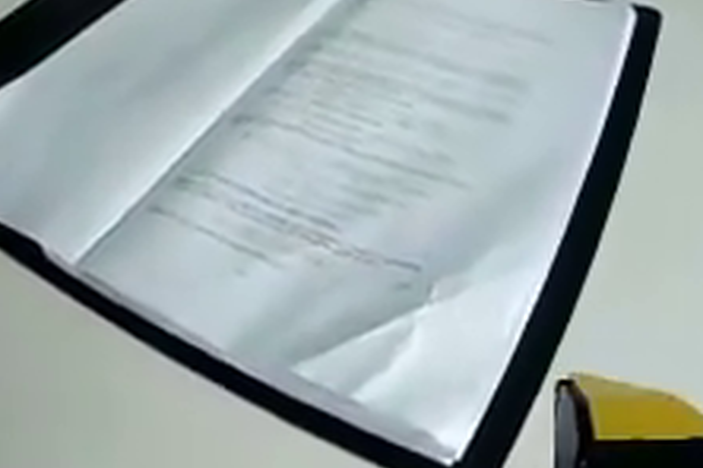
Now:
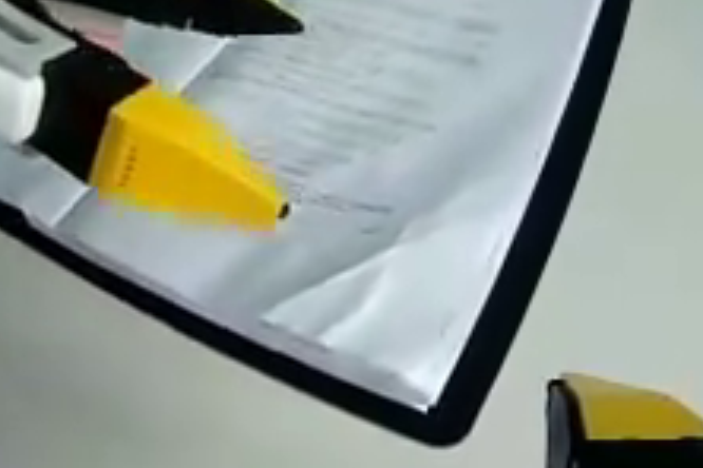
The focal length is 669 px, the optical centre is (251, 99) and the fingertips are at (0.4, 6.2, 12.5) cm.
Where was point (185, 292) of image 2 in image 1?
[213, 340]
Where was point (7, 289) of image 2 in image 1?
[21, 319]
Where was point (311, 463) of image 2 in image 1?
out of view
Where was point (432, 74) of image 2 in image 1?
[460, 129]
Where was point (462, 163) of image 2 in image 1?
[490, 221]
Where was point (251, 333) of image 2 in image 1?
[280, 384]
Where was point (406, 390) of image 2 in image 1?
[435, 446]
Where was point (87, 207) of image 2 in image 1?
[108, 244]
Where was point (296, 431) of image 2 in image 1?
out of view
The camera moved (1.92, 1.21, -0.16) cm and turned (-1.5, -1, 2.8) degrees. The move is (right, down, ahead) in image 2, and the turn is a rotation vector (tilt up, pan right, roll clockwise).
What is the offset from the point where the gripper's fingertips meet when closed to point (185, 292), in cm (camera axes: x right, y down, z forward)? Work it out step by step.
Match in image 1: (213, 340)
Lens distortion: small
Without the rotation = (213, 340) rotated by (1.5, 1, -2.8) degrees = (236, 322)
Shift in x = 236 − 185 = 51 px
Pixels from centre = 236 − 251 = -15 px
Depth = (focal length × move right − pixels from centre × move ahead) ÷ shift = (669 × 1.92 − (-15) × (-0.16)) ÷ 51 = (1284.48 − 2.4) ÷ 51 = 1282.08 ÷ 51 = 25.1 cm
Right of the camera ≈ -2.6 cm
Down from the camera ≈ 7.5 cm
From the fingertips = (right, down, depth) − fingertips = (-2.6, 7.5, 25.1) − (0.4, 6.2, 12.5) = (-3.0, 1.3, 12.6) cm
Between the fingers? no
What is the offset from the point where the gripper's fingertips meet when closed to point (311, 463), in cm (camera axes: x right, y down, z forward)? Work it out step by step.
Match in image 1: out of view, so can't triangulate
Estimated depth ≈ 19.3 cm
Right of the camera ≈ 2.0 cm
Down from the camera ≈ 11.8 cm
From the fingertips = (right, down, depth) − fingertips = (2.0, 11.8, 19.3) − (0.4, 6.2, 12.5) = (1.6, 5.6, 6.8) cm
Between the fingers? no
